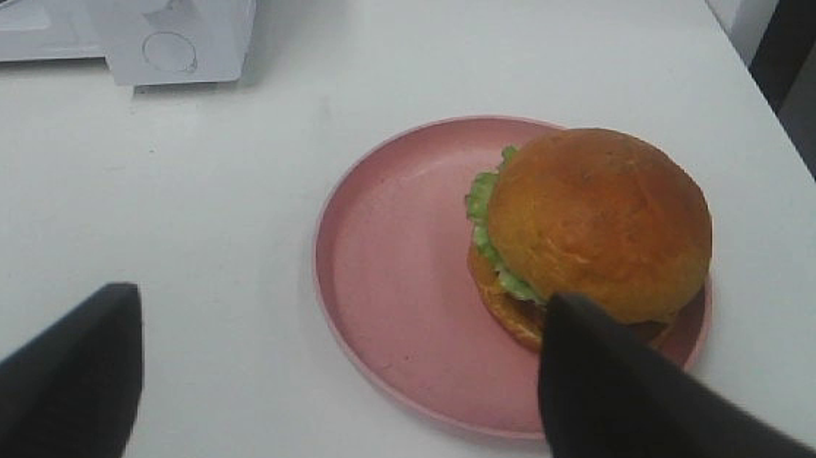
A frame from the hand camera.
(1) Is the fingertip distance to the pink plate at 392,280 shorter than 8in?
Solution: no
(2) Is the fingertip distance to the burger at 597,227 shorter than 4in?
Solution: no
